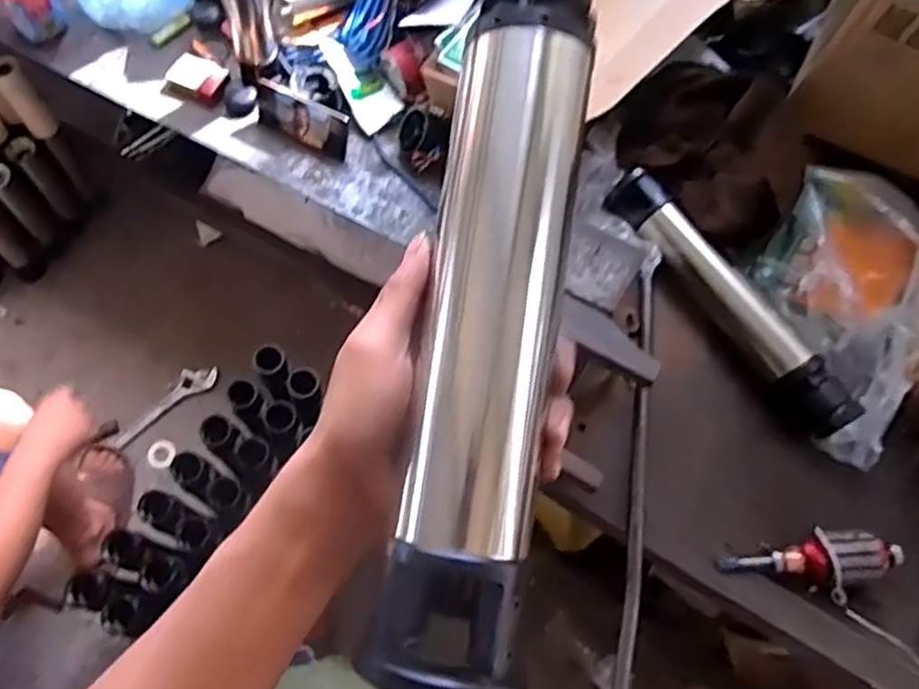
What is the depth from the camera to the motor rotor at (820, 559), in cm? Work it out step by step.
Opposite edges: (719, 559), (888, 572)
Real size across the line of sight ≈ 17.4 cm
Size in the image = √((888 − 719)² + (572 − 559)²) = 169 px
Focal length ≈ 690 px
Distance from the camera = focal length × real size / size in the image = 690 × 17.4 / 169 = 71.0 cm
